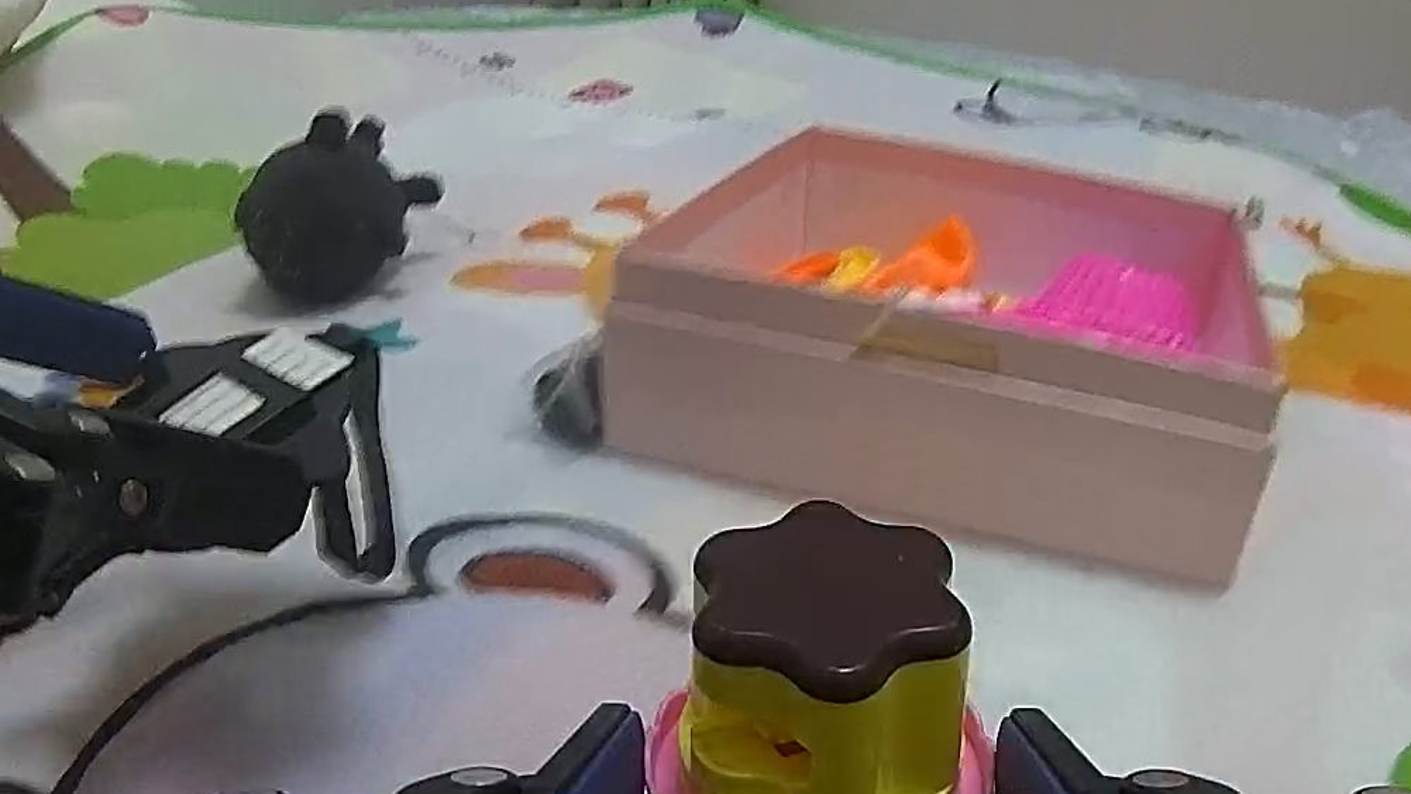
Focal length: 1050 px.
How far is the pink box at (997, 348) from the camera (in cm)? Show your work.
Real size ≈ 19.2 cm
Edge pixels: (616, 266), (1278, 409)
Size in pixels = sqrt((1278 - 616)^2 + (409 - 266)^2) = 677 px
Depth = focal length * real size / size in pixels = 1050 * 19.2 / 677 = 29.8 cm
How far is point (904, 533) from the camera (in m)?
0.134
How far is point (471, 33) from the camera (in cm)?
82.5
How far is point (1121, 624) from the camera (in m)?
0.275
